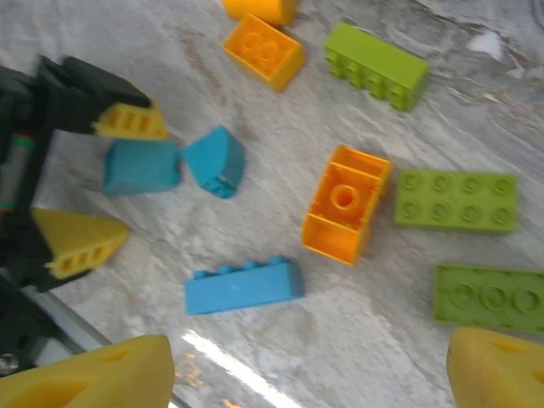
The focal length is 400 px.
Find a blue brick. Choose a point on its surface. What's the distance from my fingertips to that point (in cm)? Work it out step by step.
Where the fingertips would meet: at (309, 350), depth ≈ 9.3 cm
Blue brick: at (256, 284), depth ≈ 22.3 cm
Ahead = object depth − fingertip depth = 22.3 − 9.3 = 13.0 cm
Right of the fingertips ≈ -2.8 cm
Down from the fingertips ≈ 1.2 cm
Total distance = √(ahead² + right² + down²) = √(13.0² + (-2.8)² + 1.2²) = 13.4 cm
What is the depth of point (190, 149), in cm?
25.2
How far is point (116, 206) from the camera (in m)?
0.292
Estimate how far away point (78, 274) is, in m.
0.254
